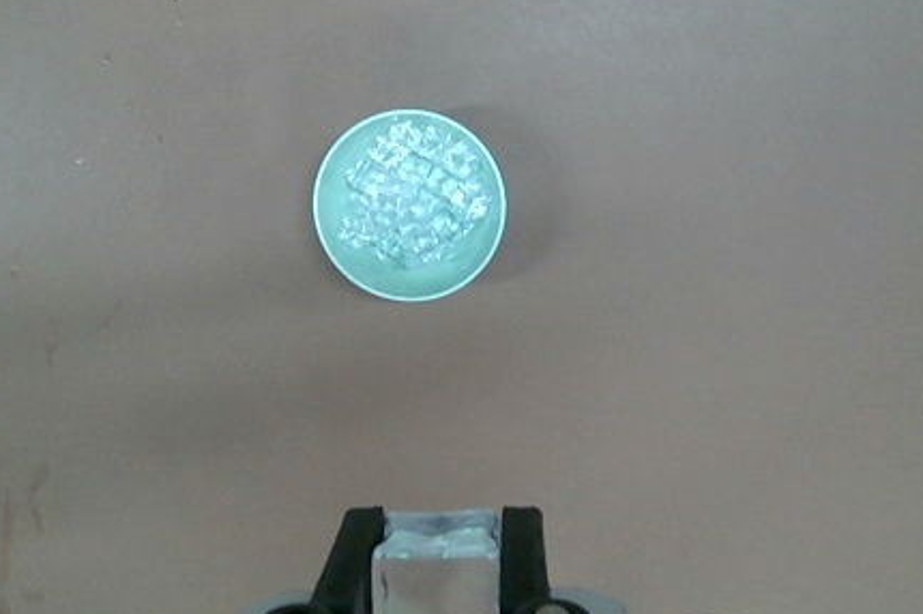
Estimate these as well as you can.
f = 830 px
**Tell me the distance from the viewpoint to the pale green bowl at (320, 209). (Unit: meters) No need to be exact. Tell me briefly.**
Approximately 0.58m.

**Can the hand, opened 0.2m, get around the pale green bowl at (320, 209)? Reply YES or NO.**
YES

